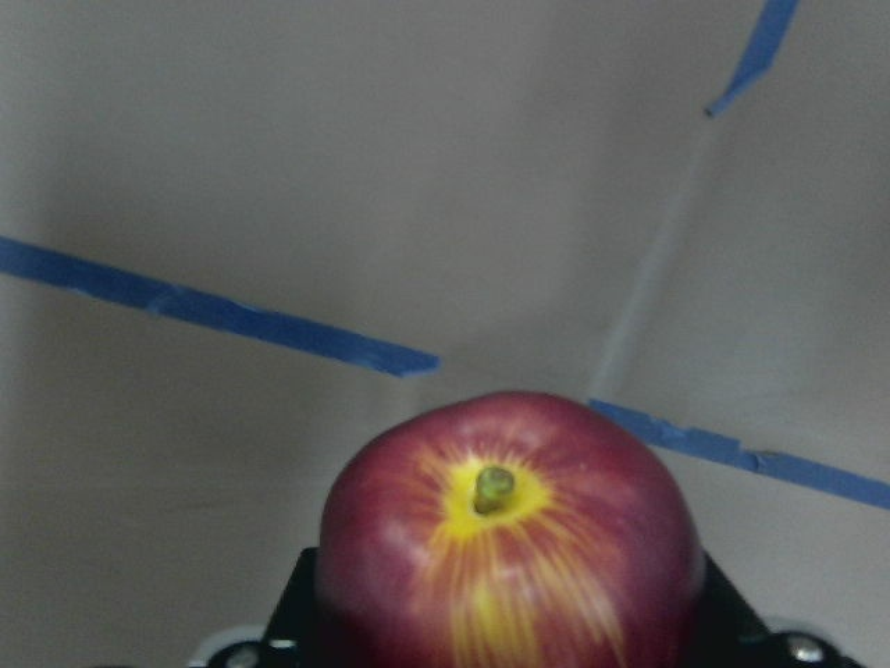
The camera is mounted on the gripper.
(1) Estimate the distance between the camera and the red apple. Round it.
Solution: 13 centimetres
(2) State the up/down offset of the red apple from the gripper's pointing line in the gripper frame. Round it.
Solution: 2 centimetres up
